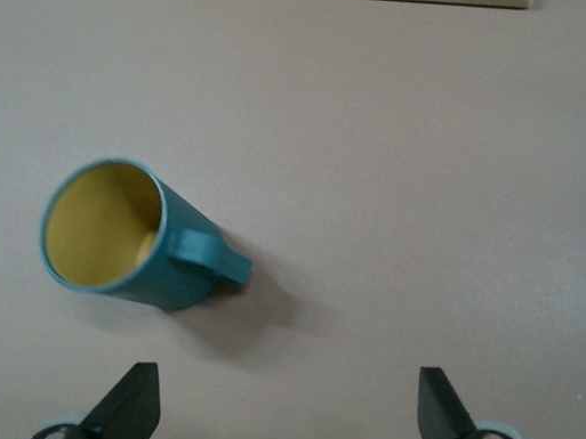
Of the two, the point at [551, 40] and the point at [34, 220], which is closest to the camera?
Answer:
It looks like the point at [551, 40] is nearer.
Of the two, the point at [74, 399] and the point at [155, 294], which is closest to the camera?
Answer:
It looks like the point at [155, 294] is nearer.
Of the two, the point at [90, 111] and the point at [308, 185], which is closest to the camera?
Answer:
It looks like the point at [308, 185] is nearer.
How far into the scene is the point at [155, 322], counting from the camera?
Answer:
It's about 0.334 meters away.
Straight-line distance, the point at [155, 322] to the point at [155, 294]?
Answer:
About 0.066 meters, straight-line.
